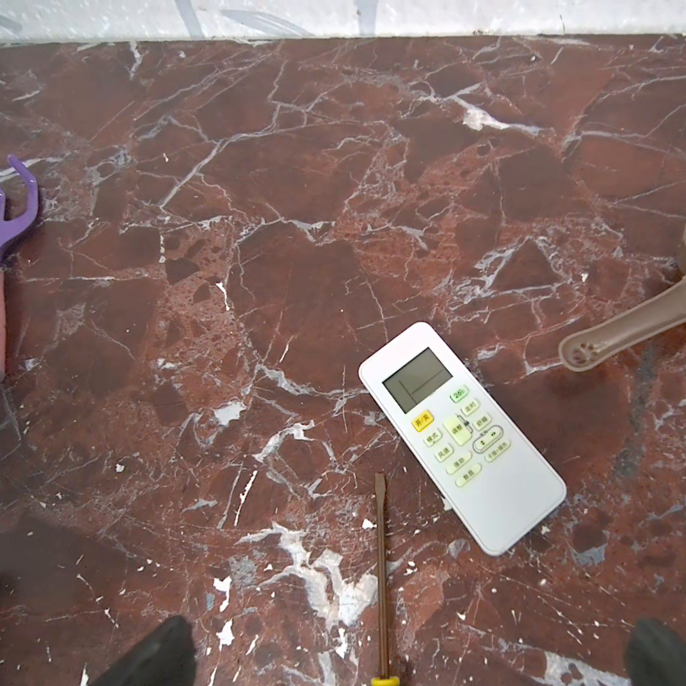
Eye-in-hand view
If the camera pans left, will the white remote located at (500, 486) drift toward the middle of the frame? no
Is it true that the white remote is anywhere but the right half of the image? no
